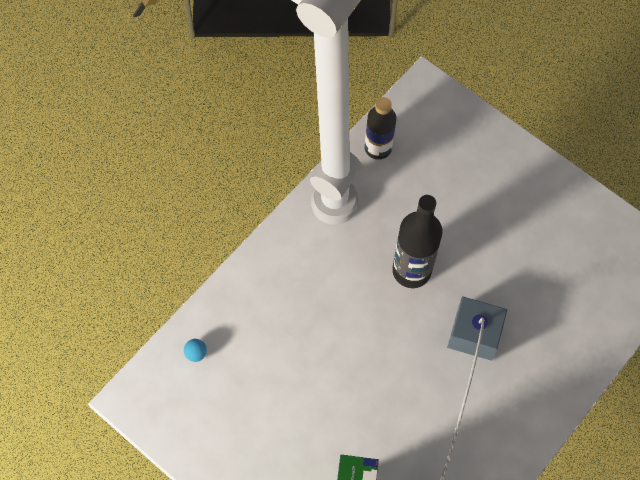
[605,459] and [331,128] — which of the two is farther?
[605,459]

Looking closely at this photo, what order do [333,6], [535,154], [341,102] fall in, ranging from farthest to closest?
[535,154], [341,102], [333,6]

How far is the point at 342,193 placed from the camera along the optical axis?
2.144 m

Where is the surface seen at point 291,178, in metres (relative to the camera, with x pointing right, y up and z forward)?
(-0.074, 0.161, 3.052)

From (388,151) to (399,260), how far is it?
27.5cm

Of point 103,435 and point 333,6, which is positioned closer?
point 333,6

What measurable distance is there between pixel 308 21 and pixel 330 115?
26.2cm

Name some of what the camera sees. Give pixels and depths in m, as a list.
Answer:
- ball (195, 350): 2.125 m

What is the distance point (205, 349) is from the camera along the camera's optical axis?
2137 mm

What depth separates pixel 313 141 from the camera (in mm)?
3097

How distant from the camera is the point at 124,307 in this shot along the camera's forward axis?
2903mm

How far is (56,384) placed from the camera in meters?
2.822

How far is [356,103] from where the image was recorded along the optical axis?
123.81 inches

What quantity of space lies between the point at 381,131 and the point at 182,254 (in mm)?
905

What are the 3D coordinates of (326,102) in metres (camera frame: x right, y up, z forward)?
(0.011, 0.223, 1.897)

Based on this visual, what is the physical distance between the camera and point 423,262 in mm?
2107

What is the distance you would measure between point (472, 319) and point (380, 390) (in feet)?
0.698

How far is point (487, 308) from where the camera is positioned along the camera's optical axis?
2.138m
